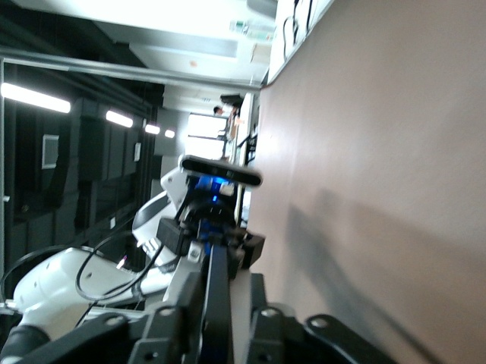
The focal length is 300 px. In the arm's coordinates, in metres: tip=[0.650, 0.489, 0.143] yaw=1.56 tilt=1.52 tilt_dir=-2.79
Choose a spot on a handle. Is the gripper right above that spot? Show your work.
Handle: at (218, 292)
Going straight down, the gripper lands at: (463, 308)
Offset right in the picture ≈ 0.015 m (as if seen from straight overhead; perspective puts the point's pixel left of the landing spot)
Offset up in the picture ≈ -0.016 m (as if seen from straight overhead; perspective puts the point's pixel above the landing spot)
Picture right, in the arm's axes = (cos(yaw), sin(yaw)) = (cos(1.56), sin(1.56)) = (0.011, 1.000)
Picture up, in the arm's axes = (-sin(yaw), cos(yaw)) = (-1.000, 0.011)
Move = offset right · picture right + offset up · picture up = 0.015 · (0.011, 1.000) + (-0.016) · (-1.000, 0.011) = (0.016, 0.015) m
Goal = tip + move = (0.650, 0.489) + (0.016, 0.015) = (0.666, 0.504) m
Distance to move = √(0.016² + 0.015²) = 0.022 m
Lined up (within 0.02 m)? 0.022 ≥ 0.02, so no
